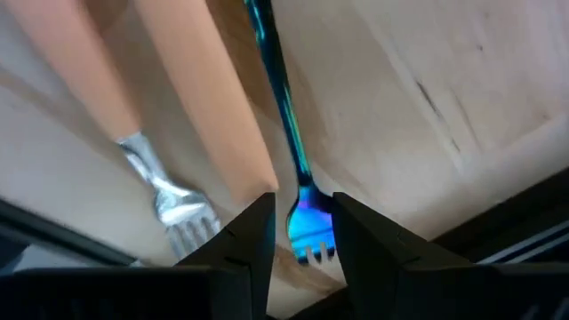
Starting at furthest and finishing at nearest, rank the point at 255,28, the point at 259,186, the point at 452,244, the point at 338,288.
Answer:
the point at 338,288
the point at 452,244
the point at 259,186
the point at 255,28

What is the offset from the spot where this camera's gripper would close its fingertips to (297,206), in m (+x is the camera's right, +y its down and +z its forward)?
(-0.005, 0.001, 0.010)

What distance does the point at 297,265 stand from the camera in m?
0.163

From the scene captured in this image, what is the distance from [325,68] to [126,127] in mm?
70

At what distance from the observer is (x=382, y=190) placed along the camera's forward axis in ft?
0.442

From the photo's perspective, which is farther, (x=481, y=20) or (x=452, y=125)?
(x=452, y=125)

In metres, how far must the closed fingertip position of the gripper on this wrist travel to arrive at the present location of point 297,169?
0.016

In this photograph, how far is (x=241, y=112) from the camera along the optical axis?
94mm

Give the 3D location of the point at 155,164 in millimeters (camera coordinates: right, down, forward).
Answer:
(-49, 2, 110)

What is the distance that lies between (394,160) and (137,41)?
10.5 cm

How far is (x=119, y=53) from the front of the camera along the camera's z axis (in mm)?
88

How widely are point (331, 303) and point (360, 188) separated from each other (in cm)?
9.1

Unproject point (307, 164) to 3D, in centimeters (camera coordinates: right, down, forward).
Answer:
(0.9, 0.2, 11.2)

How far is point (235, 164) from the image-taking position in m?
0.104

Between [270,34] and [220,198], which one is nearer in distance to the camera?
[270,34]

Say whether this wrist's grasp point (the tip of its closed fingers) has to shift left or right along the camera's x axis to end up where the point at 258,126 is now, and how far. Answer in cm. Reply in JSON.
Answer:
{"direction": "left", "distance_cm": 1.9}

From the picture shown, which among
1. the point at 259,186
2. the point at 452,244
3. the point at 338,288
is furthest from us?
the point at 338,288

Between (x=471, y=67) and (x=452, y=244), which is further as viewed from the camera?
(x=452, y=244)

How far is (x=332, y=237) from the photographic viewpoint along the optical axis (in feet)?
0.429

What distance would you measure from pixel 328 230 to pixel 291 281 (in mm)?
61

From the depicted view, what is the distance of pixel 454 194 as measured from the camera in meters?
0.142

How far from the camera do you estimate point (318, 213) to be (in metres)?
0.122

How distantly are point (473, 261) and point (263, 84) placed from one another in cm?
13.9

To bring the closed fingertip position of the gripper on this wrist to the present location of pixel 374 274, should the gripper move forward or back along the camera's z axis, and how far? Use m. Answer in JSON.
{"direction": "back", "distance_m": 0.038}

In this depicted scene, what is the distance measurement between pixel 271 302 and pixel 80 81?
15.9 cm

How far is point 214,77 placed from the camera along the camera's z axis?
0.087 metres

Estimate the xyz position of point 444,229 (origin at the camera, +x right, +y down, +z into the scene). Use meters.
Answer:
(0.088, 0.039, 0.158)
